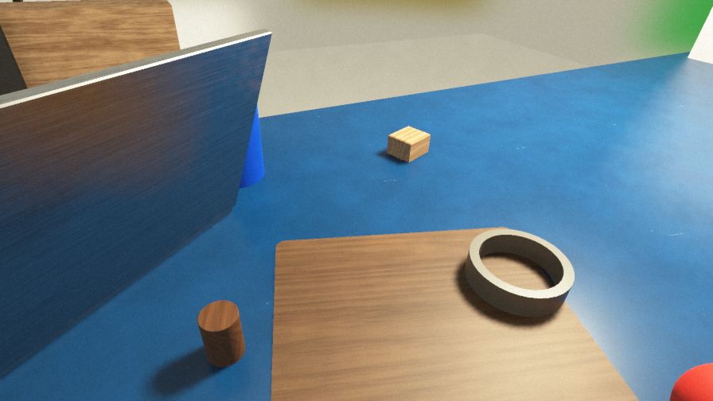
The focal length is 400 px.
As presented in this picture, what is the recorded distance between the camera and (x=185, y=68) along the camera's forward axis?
0.265 metres

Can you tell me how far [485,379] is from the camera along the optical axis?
0.300 meters

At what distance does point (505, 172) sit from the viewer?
1.855 feet

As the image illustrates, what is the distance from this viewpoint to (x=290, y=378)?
295 mm

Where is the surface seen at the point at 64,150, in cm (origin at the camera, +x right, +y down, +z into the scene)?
(-16.2, -2.8, 22.2)

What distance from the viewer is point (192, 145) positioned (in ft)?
1.057

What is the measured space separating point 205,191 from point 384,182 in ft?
0.767

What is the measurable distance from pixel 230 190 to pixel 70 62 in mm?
1822

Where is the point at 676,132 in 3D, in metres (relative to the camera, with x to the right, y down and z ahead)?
(0.567, -0.120, 0.708)

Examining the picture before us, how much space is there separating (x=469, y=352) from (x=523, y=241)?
0.143 metres

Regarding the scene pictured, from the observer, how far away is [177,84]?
0.874ft

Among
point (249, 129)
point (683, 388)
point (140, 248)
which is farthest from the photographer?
point (249, 129)

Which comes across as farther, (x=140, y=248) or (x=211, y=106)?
(x=140, y=248)

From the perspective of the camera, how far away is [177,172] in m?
0.324

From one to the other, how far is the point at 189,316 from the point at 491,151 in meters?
0.480

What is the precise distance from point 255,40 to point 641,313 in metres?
0.408

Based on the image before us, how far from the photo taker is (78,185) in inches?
9.62

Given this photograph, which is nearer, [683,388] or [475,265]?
[683,388]

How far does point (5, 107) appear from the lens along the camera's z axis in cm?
18.1

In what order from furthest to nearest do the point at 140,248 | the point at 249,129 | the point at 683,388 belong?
the point at 249,129 → the point at 140,248 → the point at 683,388

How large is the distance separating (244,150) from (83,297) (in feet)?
0.607

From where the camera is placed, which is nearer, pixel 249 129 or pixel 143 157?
pixel 143 157

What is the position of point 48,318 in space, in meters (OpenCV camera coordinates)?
(-0.226, 0.087, 0.294)
